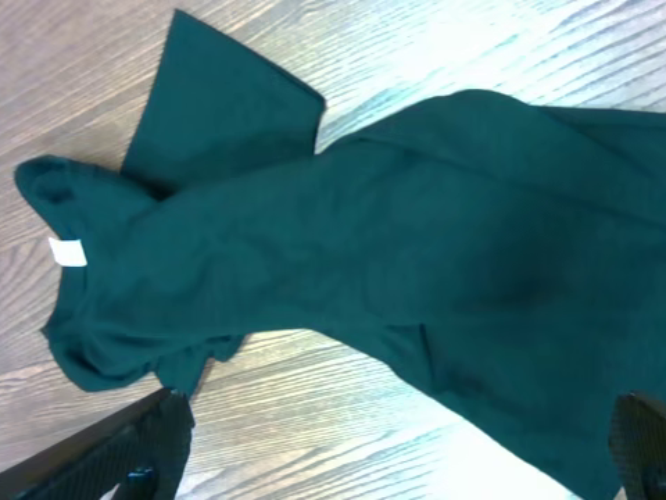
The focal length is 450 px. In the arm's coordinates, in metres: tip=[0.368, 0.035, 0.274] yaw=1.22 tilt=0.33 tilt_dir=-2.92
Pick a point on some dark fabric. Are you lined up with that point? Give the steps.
Dark fabric: pixel (497, 240)
Where the gripper would land: (464, 240)
Error right in the image: about 0.027 m
Error up in the image: about 0.000 m
Image right, in the arm's axes = (cos(yaw), sin(yaw)) = (cos(1.22), sin(1.22)) = (0.344, 0.939)
Image up, in the arm's axes = (-sin(yaw), cos(yaw)) = (-0.939, 0.344)
Move = error right * image right + error up * image up = 0.027 * (0.344, 0.939) + 0.000 * (-0.939, 0.344) = (0.009, 0.025) m
Target = tip + move = (0.368, 0.035) + (0.009, 0.025) = (0.377, 0.060) m
Distance to move = sqrt(0.009^2 + 0.025^2) = 0.027 m
Lined up (within 0.02 m)? 0.027 >= 0.02, so no
